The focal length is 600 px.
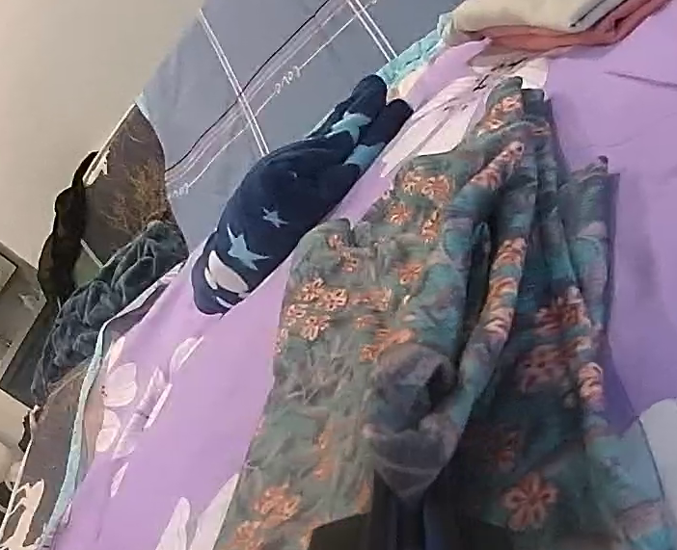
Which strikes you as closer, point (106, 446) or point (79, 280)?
point (106, 446)

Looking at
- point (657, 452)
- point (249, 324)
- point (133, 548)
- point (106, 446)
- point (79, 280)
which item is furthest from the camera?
point (79, 280)

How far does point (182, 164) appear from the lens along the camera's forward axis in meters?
1.26

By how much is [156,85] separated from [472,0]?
1.06 metres

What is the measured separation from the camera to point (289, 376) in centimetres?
32.5

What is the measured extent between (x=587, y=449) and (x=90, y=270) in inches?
66.74

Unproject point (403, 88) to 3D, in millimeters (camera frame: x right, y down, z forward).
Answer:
(94, -287, 872)

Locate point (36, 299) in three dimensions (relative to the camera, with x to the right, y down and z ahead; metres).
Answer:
(-2.148, 0.131, 3.812)

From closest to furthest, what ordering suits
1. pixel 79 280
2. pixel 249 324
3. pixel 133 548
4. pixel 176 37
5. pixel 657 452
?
pixel 657 452 → pixel 133 548 → pixel 249 324 → pixel 176 37 → pixel 79 280

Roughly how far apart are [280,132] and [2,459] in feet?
9.90

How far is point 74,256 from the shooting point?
1.64 m

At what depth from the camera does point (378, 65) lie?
97.4 centimetres

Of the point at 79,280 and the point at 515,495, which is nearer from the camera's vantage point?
the point at 515,495

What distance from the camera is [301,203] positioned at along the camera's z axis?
0.53 meters

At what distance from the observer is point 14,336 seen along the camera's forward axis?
3622 mm

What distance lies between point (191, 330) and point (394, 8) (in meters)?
0.63

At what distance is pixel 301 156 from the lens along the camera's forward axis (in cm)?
53.6

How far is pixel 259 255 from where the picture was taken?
0.61 m

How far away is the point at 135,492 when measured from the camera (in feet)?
1.78

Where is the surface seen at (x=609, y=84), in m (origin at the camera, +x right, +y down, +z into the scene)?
(0.137, -0.102, 0.274)

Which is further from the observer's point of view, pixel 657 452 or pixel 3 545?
pixel 3 545

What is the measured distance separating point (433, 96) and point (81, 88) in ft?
4.39

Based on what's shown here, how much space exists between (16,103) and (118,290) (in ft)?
2.62
